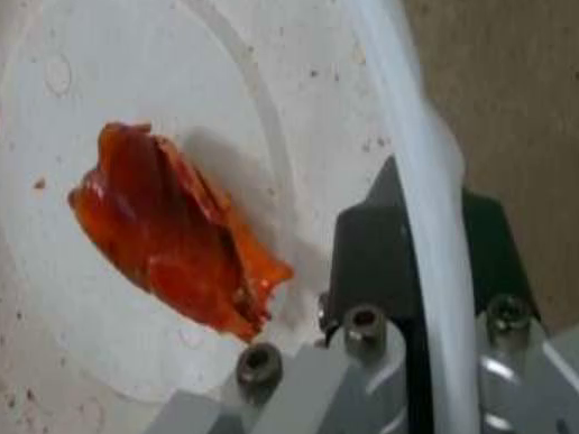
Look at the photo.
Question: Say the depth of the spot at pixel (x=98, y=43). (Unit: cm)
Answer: 21.3

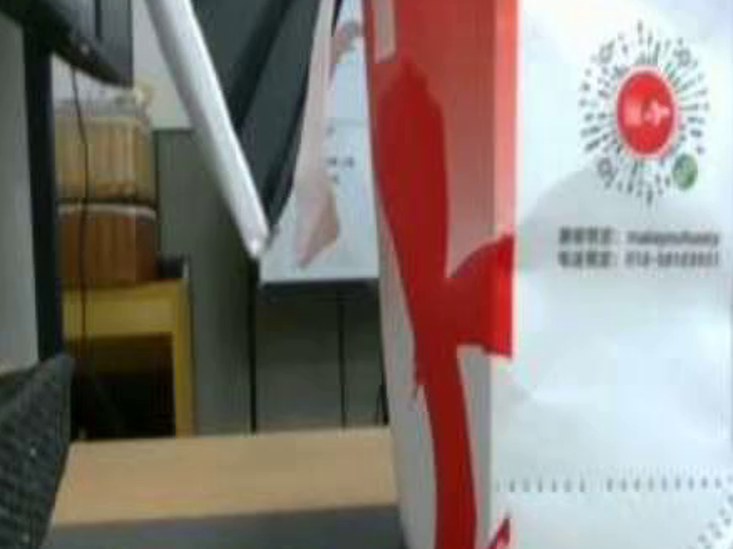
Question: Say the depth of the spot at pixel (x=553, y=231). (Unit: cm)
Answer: 27.8

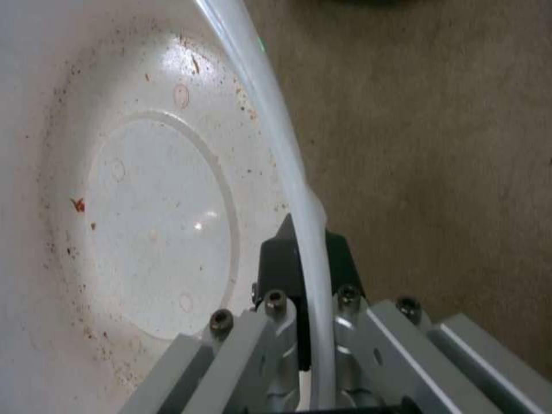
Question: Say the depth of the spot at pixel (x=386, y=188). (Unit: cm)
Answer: 73.8

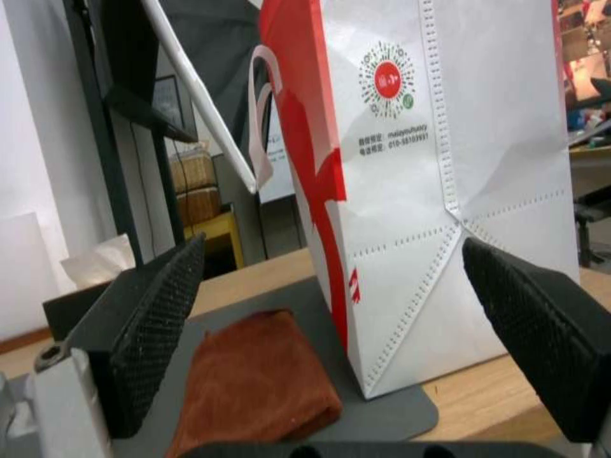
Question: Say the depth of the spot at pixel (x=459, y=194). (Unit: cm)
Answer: 24.9

